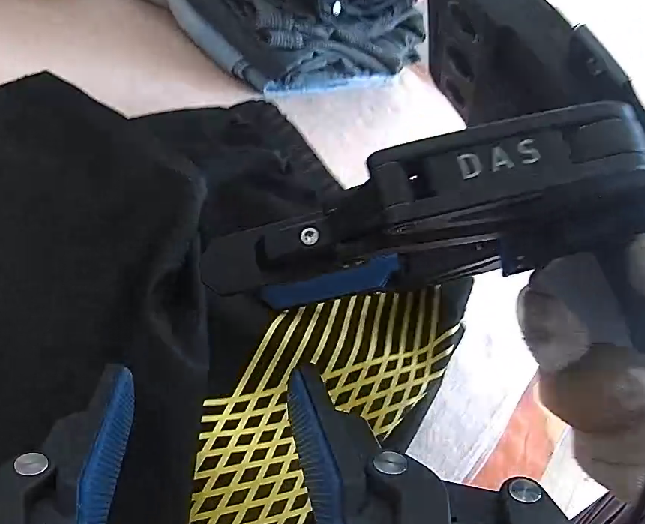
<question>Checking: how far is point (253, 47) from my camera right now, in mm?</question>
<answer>320 mm</answer>
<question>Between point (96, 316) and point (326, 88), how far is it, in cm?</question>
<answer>30.6 cm</answer>
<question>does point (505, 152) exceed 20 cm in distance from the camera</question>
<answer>nope</answer>
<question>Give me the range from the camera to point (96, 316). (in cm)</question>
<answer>15.3 cm</answer>
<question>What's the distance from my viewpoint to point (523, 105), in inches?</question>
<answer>5.2 in</answer>
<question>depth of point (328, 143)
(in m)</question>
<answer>0.344 m</answer>
